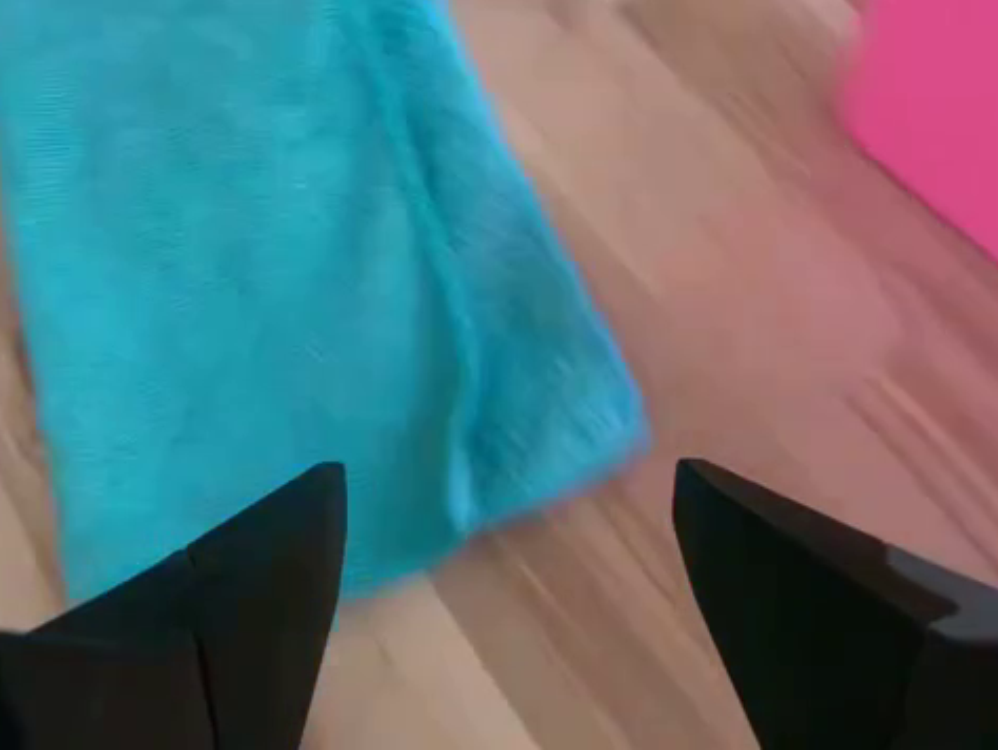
how much do we translate the arm in the plane at right angles to the fingers to target the teal towel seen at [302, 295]
Give it in mm. Just the number. Count right and down as positive. -> (-53, -9)
The teal towel — depth? Give it in mm. Just the number. -> 192
